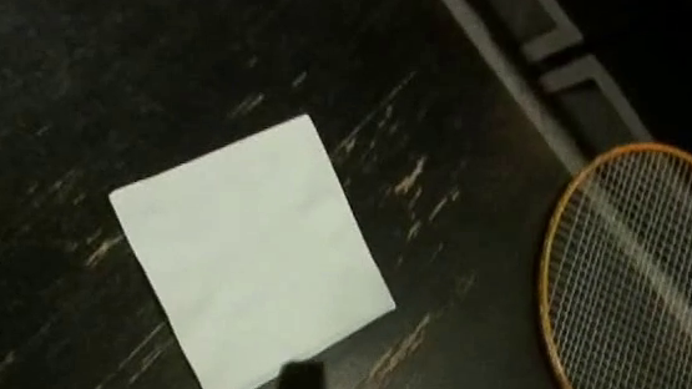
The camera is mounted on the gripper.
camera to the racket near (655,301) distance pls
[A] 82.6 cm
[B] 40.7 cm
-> [A] 82.6 cm
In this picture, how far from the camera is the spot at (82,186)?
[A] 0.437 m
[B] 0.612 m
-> [B] 0.612 m
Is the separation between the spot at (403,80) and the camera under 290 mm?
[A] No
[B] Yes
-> [A] No
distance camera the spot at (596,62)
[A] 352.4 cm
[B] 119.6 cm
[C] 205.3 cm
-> [B] 119.6 cm
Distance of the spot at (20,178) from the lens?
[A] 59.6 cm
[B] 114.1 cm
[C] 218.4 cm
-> [A] 59.6 cm
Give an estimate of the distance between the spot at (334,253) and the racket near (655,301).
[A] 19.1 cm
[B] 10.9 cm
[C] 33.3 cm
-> [C] 33.3 cm
